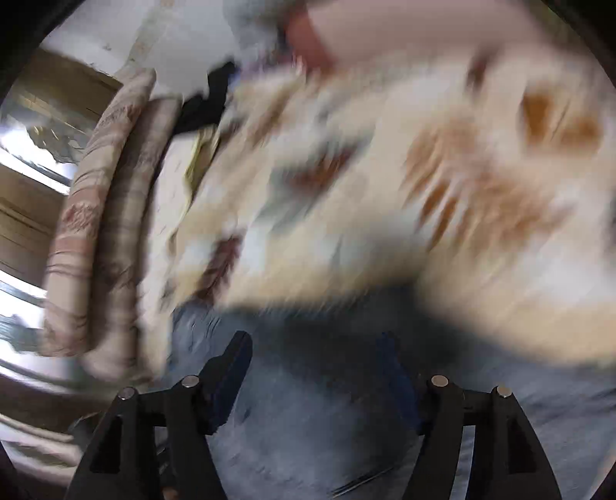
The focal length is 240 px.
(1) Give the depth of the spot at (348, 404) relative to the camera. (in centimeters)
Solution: 13.1 cm
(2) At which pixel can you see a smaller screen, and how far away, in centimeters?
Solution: I don't see the smaller screen anywhere in the frame.
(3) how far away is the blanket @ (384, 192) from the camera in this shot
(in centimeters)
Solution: 19.3 cm
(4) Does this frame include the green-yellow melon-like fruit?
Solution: No
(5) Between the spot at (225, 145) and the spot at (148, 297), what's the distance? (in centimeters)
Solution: 35.0 cm
